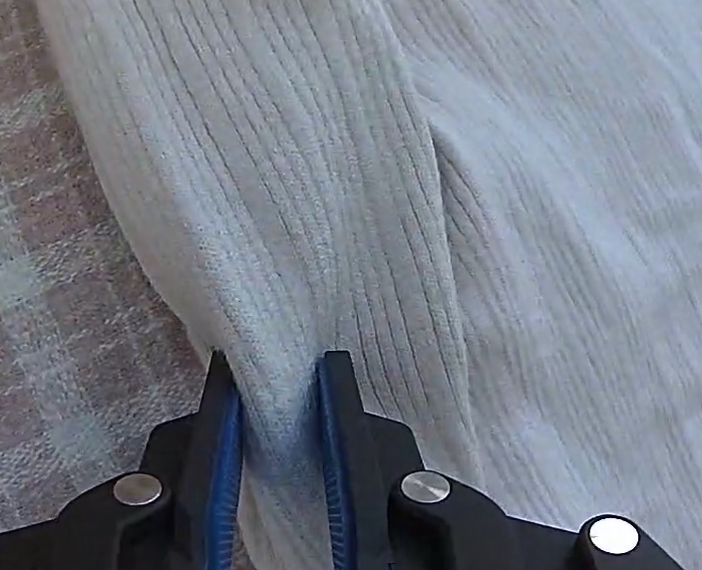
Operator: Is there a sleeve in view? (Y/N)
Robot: Y
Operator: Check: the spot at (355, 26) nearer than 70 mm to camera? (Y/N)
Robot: N
